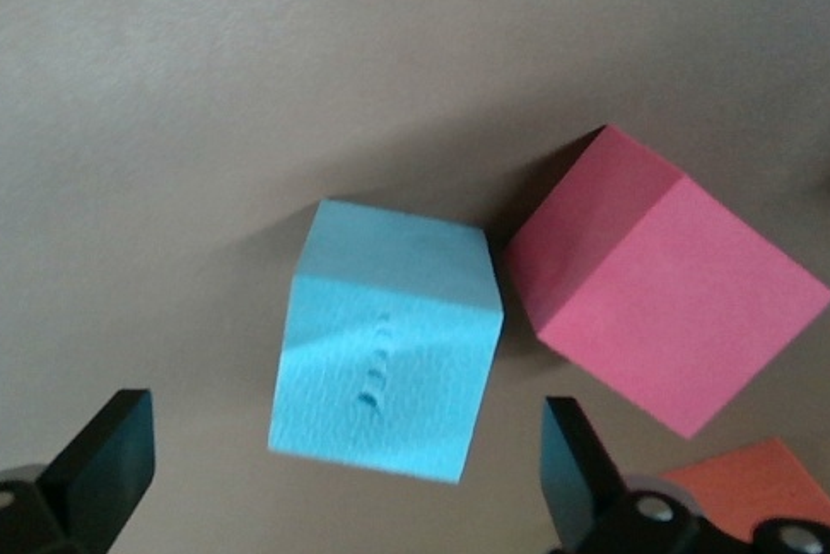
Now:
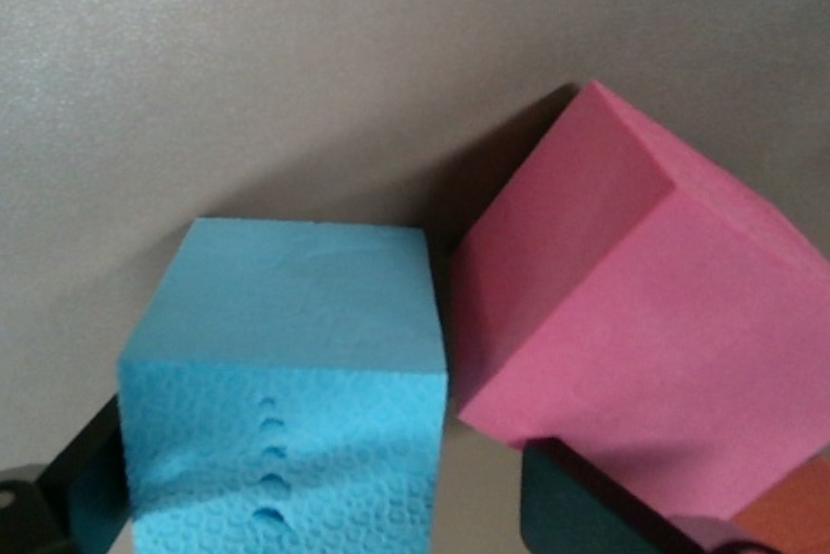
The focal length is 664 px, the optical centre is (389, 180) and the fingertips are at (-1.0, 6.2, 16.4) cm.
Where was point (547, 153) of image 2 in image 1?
[581, 169]
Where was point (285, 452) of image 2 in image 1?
[388, 355]
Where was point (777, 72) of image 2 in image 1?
[749, 136]
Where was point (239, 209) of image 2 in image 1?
[353, 197]
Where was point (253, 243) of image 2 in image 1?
[367, 220]
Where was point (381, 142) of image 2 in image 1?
[456, 158]
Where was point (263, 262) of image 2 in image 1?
[376, 232]
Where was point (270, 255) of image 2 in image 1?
[380, 229]
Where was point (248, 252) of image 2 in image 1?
[364, 225]
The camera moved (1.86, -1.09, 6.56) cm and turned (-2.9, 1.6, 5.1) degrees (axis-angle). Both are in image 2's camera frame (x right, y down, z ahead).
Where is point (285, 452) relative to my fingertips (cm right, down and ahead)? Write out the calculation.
Match in image 1: (388, 355)
Lens distortion: small
With the camera's turn undone = (388, 355) rotated by (2.9, -1.6, -5.1) degrees = (383, 320)
Disparity in y = 320 - 452 = -132 px
Pixels from centre = 320 - 180 = 140 px
Depth = (focal length · move down - pixels from centre · move ahead) / disparity = (664 · (-1.09) - 140 · 6.56) / (-132) = (-723.76 - 918.4) / (-132) = -1642.16 / (-132) = 12.4 cm
Right of the camera = (x - centre x) · depth / focal length = (285 - 389) · 12.4 / 664 = -1.9 cm
Down from the camera = (y - centre y) · depth / focal length = (452 - 180) · 12.4 / 664 = 5.1 cm
From the fingertips = (right, down, depth) - fingertips = (-1.9, 5.1, 12.4) - (-1.0, 6.2, 16.4) = (-0.9, -1.1, -4.0) cm
Would closing now pinch that exact spot? maybe
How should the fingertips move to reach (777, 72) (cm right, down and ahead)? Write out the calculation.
Match in image 1: (749, 136)
Lens distortion: small
With the camera's turn undone = (749, 136) rotated by (2.9, -1.6, -5.1) degrees = (721, 72)
Disparity in x = 721 - 777 = -56 px
Pixels from centre = 721 - 389 = 332 px
Depth = (focal length · move right - pixels from centre · move ahead) / disparity = (664 · 1.86 - 332 · 6.56) / (-56) = (1235.04 - 2177.92) / (-56) = -942.88 / (-56) = 16.8 cm
Right of the camera = (x - centre x) · depth / focal length = (777 - 389) · 16.8 / 664 = 9.8 cm
Down from the camera = (y - centre y) · depth / focal length = (72 - 180) · 16.8 / 664 = -2.7 cm
From the fingertips = (right, down, depth) - fingertips = (9.8, -2.7, 16.8) - (-1.0, 6.2, 16.4) = (10.8, -8.9, 0.4) cm
Would closing now pinch that exact spot? no
